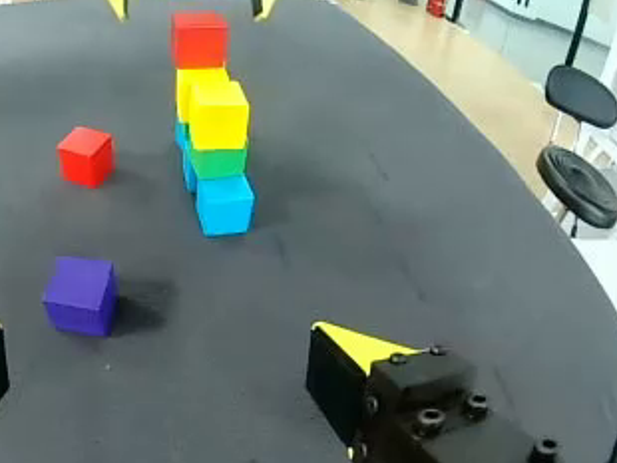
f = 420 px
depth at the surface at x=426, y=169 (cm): 38.2
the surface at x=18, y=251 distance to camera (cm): 21.5
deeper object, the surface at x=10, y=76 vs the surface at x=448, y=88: surface at x=448, y=88
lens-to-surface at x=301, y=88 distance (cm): 44.2
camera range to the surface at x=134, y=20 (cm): 51.9
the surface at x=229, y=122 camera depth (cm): 22.5
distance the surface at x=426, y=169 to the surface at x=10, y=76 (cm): 44.9
